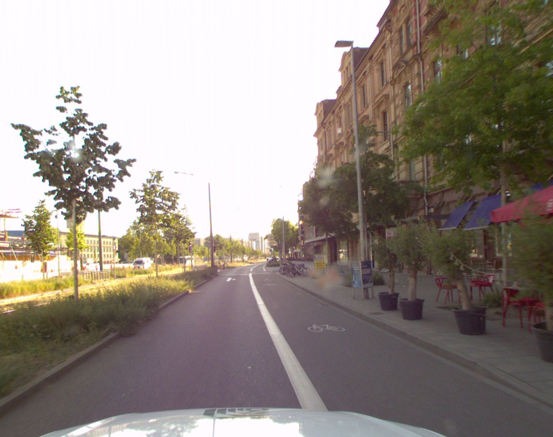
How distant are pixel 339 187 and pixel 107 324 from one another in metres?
13.6

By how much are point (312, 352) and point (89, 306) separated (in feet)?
15.9

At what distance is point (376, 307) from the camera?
11.1m

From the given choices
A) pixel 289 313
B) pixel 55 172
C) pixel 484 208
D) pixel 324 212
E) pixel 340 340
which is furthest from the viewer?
pixel 324 212

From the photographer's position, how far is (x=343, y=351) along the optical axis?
21.4 ft

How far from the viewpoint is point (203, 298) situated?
15.6 metres

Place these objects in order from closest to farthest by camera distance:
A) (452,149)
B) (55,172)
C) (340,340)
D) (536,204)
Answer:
(536,204)
(340,340)
(55,172)
(452,149)

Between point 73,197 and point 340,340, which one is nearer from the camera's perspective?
point 340,340

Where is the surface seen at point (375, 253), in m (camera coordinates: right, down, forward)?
(2.57, 0.96, 10.97)

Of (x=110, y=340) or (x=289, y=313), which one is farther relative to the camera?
(x=289, y=313)

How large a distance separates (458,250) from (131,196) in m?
15.1

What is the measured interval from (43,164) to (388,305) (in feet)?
30.3

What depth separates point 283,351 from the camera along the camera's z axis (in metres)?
6.51

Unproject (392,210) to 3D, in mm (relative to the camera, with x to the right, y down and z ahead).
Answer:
(5147, -280, 18928)

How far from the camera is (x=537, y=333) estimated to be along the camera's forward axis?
18.1ft

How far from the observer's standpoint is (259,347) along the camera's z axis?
22.3ft

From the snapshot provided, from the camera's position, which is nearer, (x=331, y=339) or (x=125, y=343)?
(x=125, y=343)

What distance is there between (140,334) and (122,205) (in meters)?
3.16

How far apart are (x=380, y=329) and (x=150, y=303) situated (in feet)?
18.6

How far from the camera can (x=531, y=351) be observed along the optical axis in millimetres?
5917

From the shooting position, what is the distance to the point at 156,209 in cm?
1923

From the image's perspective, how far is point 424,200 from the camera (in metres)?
23.7

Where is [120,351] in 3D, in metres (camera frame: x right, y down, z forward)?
(-2.61, 2.19, 6.23)
